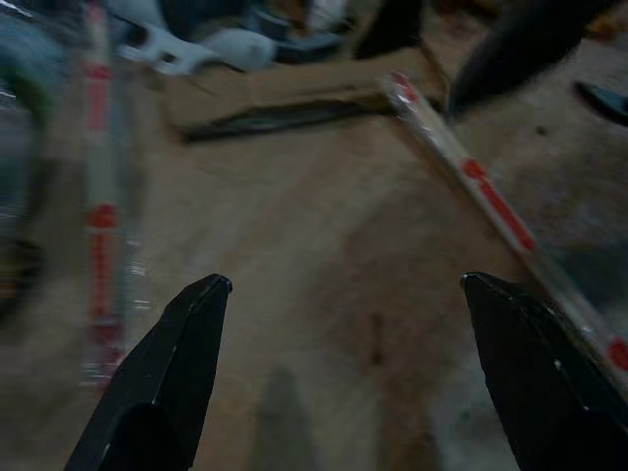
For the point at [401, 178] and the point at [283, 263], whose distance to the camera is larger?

the point at [401, 178]

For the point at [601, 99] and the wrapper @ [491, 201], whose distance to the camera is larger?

the point at [601, 99]

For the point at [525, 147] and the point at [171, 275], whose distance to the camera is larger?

the point at [525, 147]

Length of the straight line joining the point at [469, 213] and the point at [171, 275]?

5.1 inches

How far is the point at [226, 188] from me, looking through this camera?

7.0 inches

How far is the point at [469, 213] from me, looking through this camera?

7.0 inches

